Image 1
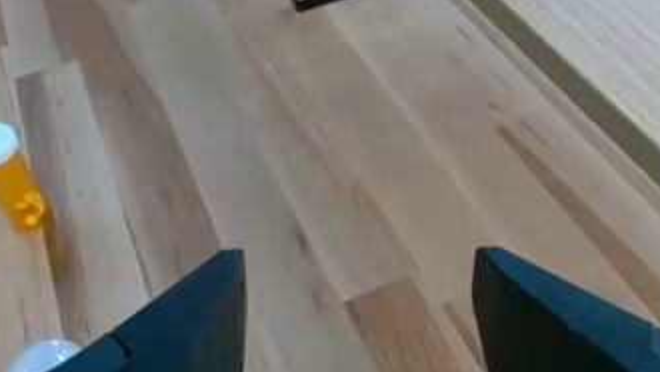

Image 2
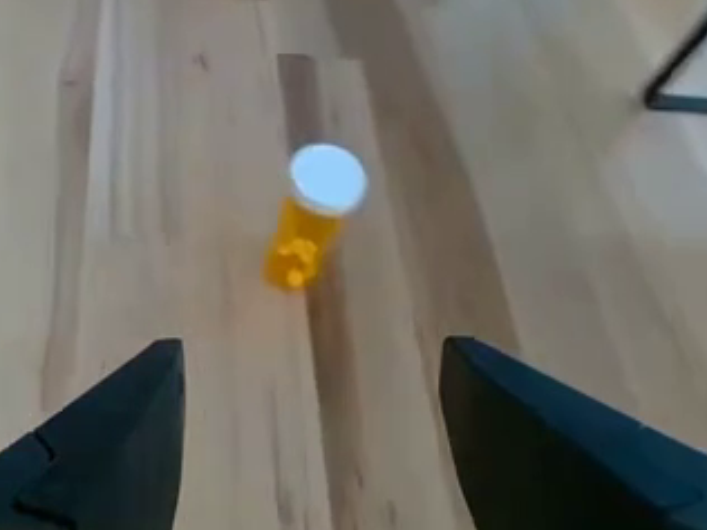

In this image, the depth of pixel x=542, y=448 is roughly 80 mm.
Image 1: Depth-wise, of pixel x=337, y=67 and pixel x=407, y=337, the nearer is pixel x=407, y=337.
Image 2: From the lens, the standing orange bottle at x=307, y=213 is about 245 mm away.
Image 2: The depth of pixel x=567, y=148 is 376 mm.
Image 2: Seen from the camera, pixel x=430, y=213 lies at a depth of 328 mm.
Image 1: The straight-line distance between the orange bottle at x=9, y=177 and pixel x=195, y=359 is 290 mm.
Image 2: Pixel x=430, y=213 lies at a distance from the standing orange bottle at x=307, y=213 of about 97 mm.
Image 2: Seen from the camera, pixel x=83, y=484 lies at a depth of 61 mm.
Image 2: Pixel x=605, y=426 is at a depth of 79 mm.
